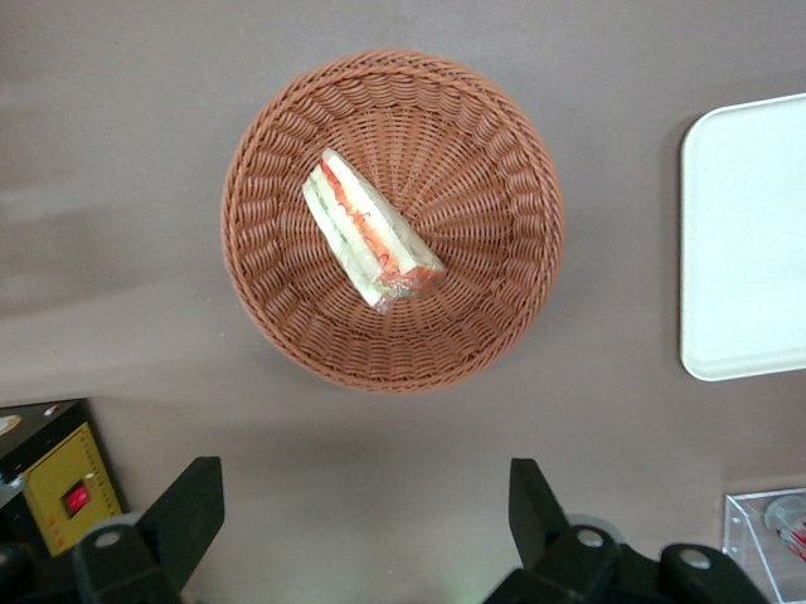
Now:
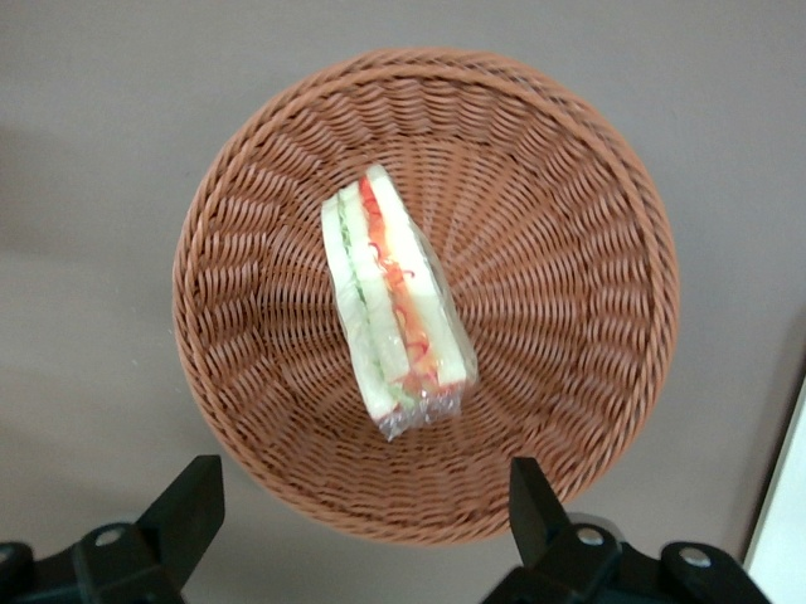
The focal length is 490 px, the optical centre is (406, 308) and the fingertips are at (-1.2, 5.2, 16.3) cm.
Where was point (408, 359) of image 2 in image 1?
[379, 265]
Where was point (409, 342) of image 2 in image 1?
[379, 256]
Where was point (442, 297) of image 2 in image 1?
[391, 222]
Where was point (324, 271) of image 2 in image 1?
[319, 231]
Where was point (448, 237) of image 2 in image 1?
[392, 179]
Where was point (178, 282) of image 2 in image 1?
[231, 270]
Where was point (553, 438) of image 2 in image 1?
[510, 289]
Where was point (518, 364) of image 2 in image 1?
[471, 248]
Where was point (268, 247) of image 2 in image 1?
[278, 227]
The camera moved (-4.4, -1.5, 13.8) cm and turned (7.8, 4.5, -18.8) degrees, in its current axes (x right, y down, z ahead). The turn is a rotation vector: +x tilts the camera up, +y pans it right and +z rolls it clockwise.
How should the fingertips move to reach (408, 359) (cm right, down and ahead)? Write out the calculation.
Same point in image 1: (379, 265)
Lens distortion: small
With the camera's turn undone = (379, 265) rotated by (-7.8, -4.5, 18.8) degrees = (345, 318)
Parallax in x = 345 - 408 = -63 px
Pixels from centre = 345 - 406 = -61 px
Depth = (focal length · move right - pixels from centre · move ahead) / parallax = (490 · (-4.4) - (-61) · 13.8) / (-63) = (-2156 - (-841.8)) / (-63) = -1314.2 / (-63) = 20.9 cm
Right of the camera = (x - centre x) · depth / focal length = (408 - 406) · 20.9 / 490 = 0.1 cm
Down from the camera = (y - centre y) · depth / focal length = (359 - 308) · 20.9 / 490 = 2.2 cm
From the fingertips = (right, down, depth) - fingertips = (0.1, 2.2, 20.9) - (-1.2, 5.2, 16.3) = (1.3, -3.0, 4.6) cm
Between the fingers? no
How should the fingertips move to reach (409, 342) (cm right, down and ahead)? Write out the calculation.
Same point in image 1: (379, 256)
Lens distortion: small
With the camera's turn undone = (379, 256) rotated by (-7.8, -4.5, 18.8) degrees = (348, 309)
Parallax in x = 348 - 409 = -61 px
Pixels from centre = 348 - 406 = -58 px
Depth = (focal length · move right - pixels from centre · move ahead) / parallax = (490 · (-4.4) - (-58) · 13.8) / (-61) = (-2156 - (-800.4)) / (-61) = -1355.6 / (-61) = 22.2 cm
Right of the camera = (x - centre x) · depth / focal length = (409 - 406) · 22.2 / 490 = 0.1 cm
Down from the camera = (y - centre y) · depth / focal length = (342 - 308) · 22.2 / 490 = 1.5 cm
From the fingertips = (right, down, depth) - fingertips = (0.1, 1.5, 22.2) - (-1.2, 5.2, 16.3) = (1.3, -3.7, 5.9) cm
Between the fingers? no
